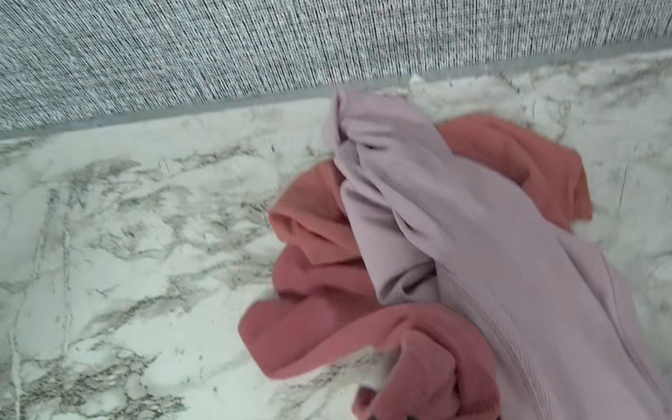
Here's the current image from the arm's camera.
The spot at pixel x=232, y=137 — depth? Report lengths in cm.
52.3 centimetres
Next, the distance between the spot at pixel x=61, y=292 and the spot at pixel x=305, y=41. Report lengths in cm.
35.5 centimetres
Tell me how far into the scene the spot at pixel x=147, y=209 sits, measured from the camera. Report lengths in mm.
504 millimetres
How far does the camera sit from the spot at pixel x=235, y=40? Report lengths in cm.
50.2 centimetres
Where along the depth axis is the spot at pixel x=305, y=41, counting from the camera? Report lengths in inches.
19.6 inches
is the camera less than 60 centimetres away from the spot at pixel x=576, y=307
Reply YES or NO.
YES
